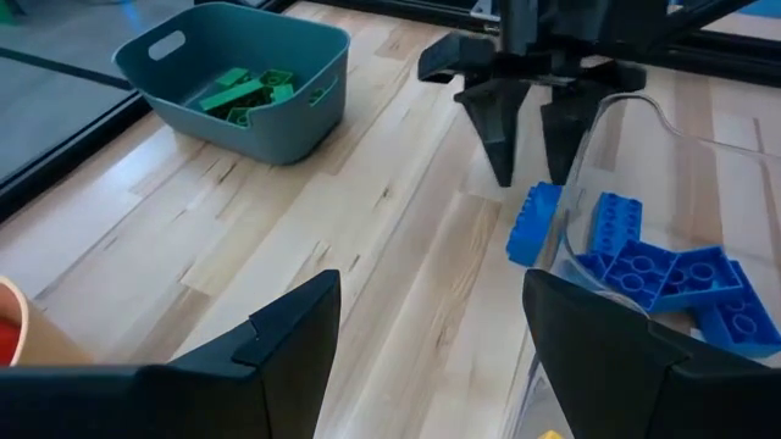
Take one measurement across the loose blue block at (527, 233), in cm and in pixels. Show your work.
Actual size ≈ 7.3 cm
Edge pixels: (517, 264), (545, 183)
Size in pixels = √((545 − 517)² + (264 − 183)²) = 86 px
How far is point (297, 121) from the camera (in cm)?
34.5
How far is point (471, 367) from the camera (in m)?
0.27
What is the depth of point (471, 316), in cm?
28.9
